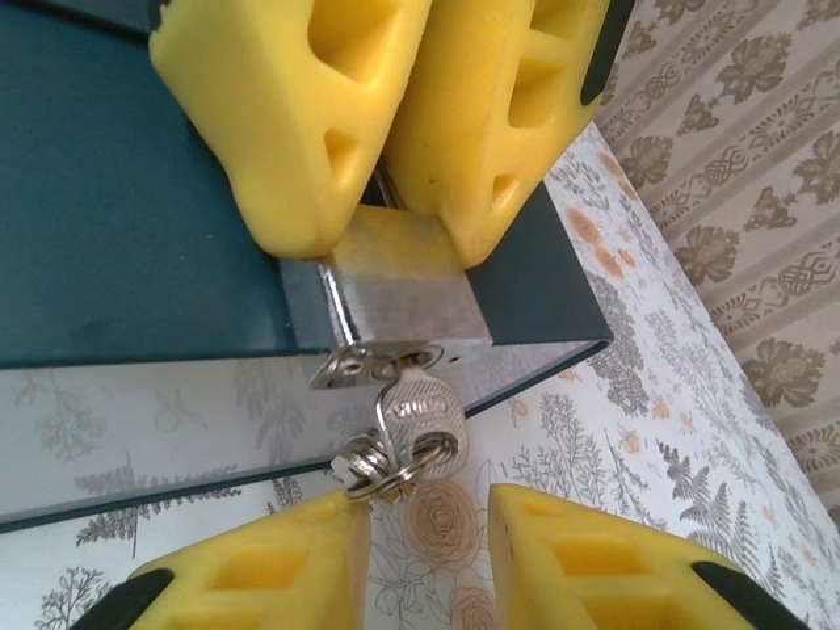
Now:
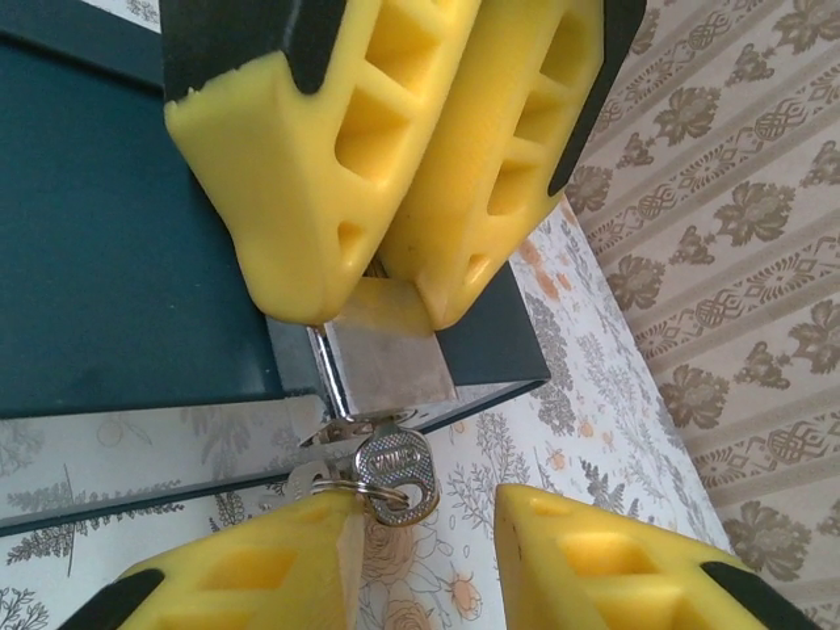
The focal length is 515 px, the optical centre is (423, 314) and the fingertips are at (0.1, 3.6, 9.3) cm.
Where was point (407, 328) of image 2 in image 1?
[430, 262]
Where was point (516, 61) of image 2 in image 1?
out of view
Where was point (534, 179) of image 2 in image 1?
[563, 83]
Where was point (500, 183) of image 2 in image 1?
[523, 91]
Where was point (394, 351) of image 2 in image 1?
[413, 282]
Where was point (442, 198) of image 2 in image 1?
[457, 114]
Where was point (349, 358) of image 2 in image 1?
[358, 286]
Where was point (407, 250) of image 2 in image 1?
[428, 183]
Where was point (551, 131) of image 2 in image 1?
[578, 25]
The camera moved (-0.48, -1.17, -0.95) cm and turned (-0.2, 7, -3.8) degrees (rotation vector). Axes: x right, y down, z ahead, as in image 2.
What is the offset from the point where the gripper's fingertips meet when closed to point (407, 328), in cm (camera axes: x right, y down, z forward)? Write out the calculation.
Match in image 1: (430, 262)
Lens distortion: small
With the camera's turn undone = (430, 262) rotated by (0.2, -7, 3.8) degrees = (370, 258)
Parallax in y = 258 − 328 = -70 px
Pixels from centre = 258 − 314 = -56 px
Depth = (focal length × move down − pixels from centre × move ahead) / parallax = (515 × (-1.17) − (-56) × (-0.95)) / (-70) = (-602.55 − 53.2) / (-70) = -655.75 / (-70) = 9.4 cm
Right of the camera = (x − centre x) × depth / focal length = (407 − 423) × 9.4 / 515 = -0.3 cm
Down from the camera = (y − centre y) × depth / focal length = (328 − 314) × 9.4 / 515 = 0.3 cm
From the fingertips = (right, down, depth) − fingertips = (-0.3, 0.3, 9.4) − (0.1, 3.6, 9.3) = (-0.4, -3.3, 0.1) cm
Would closing now pinch that exact spot? no
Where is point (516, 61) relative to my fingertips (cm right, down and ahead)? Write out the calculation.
Match in image 1: out of view, so can't triangulate
Depth ≈ 8.1 cm
Right of the camera = (x − centre x) × depth / focal length = (516 − 423) × 8.1 / 515 = 1.5 cm
Down from the camera = (y − centre y) × depth / focal length = (61 − 314) × 8.1 / 515 = -4.0 cm
From the fingertips = (right, down, depth) − fingertips = (1.5, -4.0, 8.1) − (0.1, 3.6, 9.3) = (1.4, -7.6, -1.2) cm
Would closing now pinch that exact spot? no
